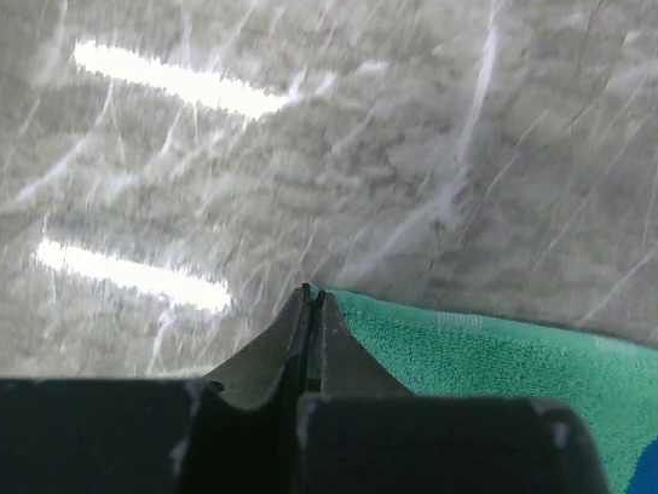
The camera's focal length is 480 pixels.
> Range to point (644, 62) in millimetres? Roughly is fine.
140 mm
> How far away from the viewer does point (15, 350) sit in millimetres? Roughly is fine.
155 mm
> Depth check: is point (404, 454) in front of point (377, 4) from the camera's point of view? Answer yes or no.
Yes
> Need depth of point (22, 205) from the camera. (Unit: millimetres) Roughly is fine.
145 mm
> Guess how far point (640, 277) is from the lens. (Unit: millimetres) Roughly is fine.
156 mm
